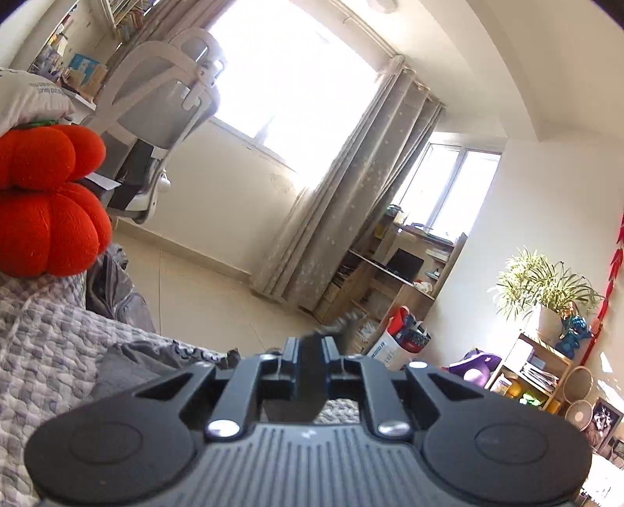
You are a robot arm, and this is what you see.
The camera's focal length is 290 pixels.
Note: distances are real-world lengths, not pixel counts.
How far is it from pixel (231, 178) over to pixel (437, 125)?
Between pixel (231, 178) and pixel (437, 125), the distance is 2.24m.
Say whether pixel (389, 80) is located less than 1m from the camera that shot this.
no
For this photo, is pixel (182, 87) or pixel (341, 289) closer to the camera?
Depth-wise, of pixel (182, 87) and pixel (341, 289), the nearer is pixel (182, 87).
